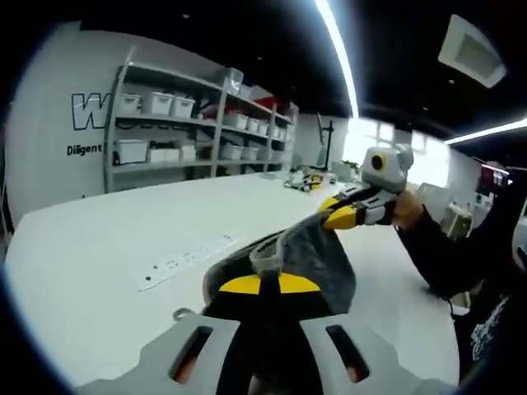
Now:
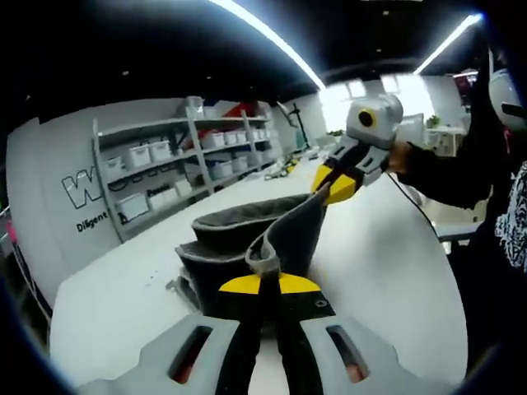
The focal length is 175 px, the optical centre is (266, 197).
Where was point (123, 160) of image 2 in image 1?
[142, 101]
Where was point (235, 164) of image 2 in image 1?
[246, 152]
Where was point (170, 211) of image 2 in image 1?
[166, 173]
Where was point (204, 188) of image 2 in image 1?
[208, 162]
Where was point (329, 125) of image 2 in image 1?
[346, 155]
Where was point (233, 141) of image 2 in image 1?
[253, 130]
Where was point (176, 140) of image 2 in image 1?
[200, 104]
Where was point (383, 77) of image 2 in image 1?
[414, 133]
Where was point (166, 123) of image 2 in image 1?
[201, 83]
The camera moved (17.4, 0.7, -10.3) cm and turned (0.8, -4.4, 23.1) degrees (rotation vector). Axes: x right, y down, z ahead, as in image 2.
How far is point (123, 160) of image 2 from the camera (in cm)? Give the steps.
Match in image 1: (142, 101)
Lens distortion: too large to triangulate
Depth by eye ≈ 165.0 cm
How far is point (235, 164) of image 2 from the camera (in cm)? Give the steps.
Match in image 1: (246, 152)
Lens distortion: small
Corrected for the turn = (246, 152) rotated by (-0.8, 4.4, -23.1) degrees = (244, 164)
Parallax in x = 244 - 235 = 9 px, too small to triangulate
Depth by eye ≈ 348.0 cm
